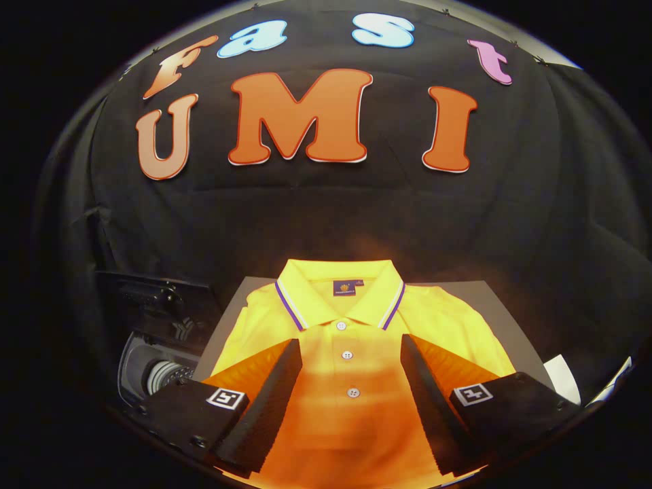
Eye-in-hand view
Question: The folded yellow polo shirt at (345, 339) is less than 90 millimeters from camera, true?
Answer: no

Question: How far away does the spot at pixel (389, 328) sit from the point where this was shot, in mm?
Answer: 200 millimeters

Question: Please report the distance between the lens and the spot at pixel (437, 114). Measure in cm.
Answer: 44.2 centimeters

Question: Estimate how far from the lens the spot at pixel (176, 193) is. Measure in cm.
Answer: 59.4 centimeters

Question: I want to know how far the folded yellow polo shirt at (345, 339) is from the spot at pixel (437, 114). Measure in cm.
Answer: 62.6 centimeters

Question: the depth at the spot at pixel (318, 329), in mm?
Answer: 205 millimeters

